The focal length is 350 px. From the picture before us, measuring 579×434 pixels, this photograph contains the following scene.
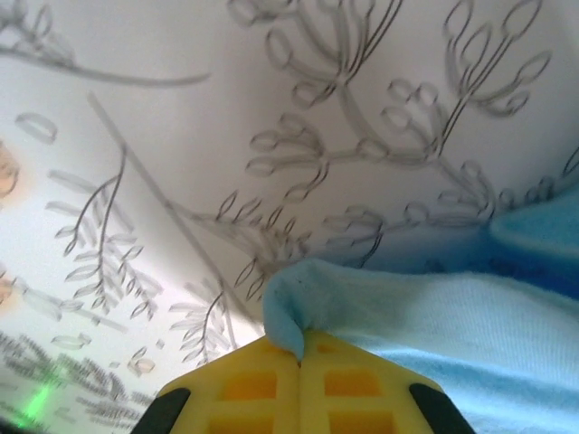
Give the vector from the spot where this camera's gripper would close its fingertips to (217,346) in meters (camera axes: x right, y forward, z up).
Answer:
(-0.024, 0.011, -0.004)

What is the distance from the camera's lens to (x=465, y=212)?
0.075 meters

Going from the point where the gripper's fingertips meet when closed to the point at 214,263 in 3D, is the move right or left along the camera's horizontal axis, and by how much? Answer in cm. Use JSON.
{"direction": "left", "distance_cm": 2.1}

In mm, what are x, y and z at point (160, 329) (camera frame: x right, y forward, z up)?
(-38, 101, -32)

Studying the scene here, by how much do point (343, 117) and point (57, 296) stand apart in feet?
0.290

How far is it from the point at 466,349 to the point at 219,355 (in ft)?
0.226

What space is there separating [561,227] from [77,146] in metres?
0.100

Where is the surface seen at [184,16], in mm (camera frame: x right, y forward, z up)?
(-17, 56, 32)

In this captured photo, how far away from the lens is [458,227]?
7.7cm

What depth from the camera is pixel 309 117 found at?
0.064m

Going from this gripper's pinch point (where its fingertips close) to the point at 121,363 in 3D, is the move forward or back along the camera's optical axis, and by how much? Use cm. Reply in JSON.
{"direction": "forward", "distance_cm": 1.8}

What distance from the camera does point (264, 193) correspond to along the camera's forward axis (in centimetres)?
7.4

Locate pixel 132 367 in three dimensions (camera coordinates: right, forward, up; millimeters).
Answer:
(-52, 113, -48)

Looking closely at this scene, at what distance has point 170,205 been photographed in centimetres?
7.6

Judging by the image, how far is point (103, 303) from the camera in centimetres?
9.5

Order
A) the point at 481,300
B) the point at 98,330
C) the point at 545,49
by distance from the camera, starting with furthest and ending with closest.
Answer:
the point at 98,330, the point at 481,300, the point at 545,49

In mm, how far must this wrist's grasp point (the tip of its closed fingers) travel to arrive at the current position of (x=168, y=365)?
47

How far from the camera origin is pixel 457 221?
76 mm

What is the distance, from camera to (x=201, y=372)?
0.069 metres

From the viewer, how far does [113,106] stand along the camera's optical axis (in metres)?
0.064

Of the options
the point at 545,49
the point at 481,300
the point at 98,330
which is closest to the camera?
the point at 545,49

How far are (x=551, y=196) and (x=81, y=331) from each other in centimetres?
12.5

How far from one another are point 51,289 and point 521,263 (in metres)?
0.118

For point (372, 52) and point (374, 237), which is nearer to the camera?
point (372, 52)

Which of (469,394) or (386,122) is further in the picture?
(469,394)

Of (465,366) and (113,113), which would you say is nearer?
(113,113)

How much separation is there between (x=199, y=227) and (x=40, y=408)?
113mm
